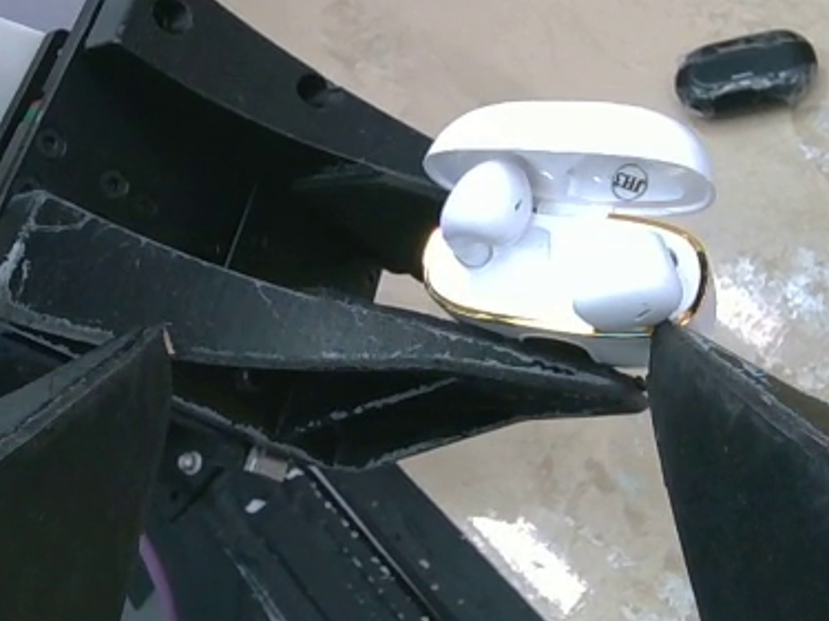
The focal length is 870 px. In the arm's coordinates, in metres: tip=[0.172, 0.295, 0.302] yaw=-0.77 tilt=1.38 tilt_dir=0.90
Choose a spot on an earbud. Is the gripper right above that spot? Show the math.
Earbud: pixel (487, 215)
Going straight down, the gripper lands at: (445, 369)
Offset right in the image ≈ 0.017 m
Offset up in the image ≈ 0.020 m
Image right, in the arm's axes = (cos(yaw), sin(yaw)) = (cos(-0.77), sin(-0.77)) = (0.718, -0.696)
Image up, in the arm's axes = (-sin(yaw), cos(yaw)) = (0.696, 0.718)
Move = offset right × image right + offset up × image up = 0.017 × (0.718, -0.696) + 0.020 × (0.696, 0.718) = (0.026, 0.003) m
Target = tip + move = (0.172, 0.295) + (0.026, 0.003) = (0.198, 0.298) m
Distance to move = √(0.026² + 0.003²) = 0.026 m
Lined up (within 0.02 m)? 0.026 ≥ 0.02, so no
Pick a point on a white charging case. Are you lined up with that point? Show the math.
White charging case: pixel (624, 164)
Going straight down, the gripper lands at: (445, 369)
Offset right in the image ≈ 0.041 m
Offset up in the image ≈ 0.025 m
Image right, in the arm's axes = (cos(yaw), sin(yaw)) = (cos(-0.77), sin(-0.77)) = (0.718, -0.696)
Image up, in the arm's axes = (-sin(yaw), cos(yaw)) = (0.696, 0.718)
Move = offset right × image right + offset up × image up = 0.041 × (0.718, -0.696) + 0.025 × (0.696, 0.718) = (0.047, -0.011) m
Target = tip + move = (0.172, 0.295) + (0.047, -0.011) = (0.219, 0.284) m
Distance to move = √(0.047² + (-0.011)²) = 0.048 m
Lined up (within 0.02 m)? 0.048 ≥ 0.02, so no
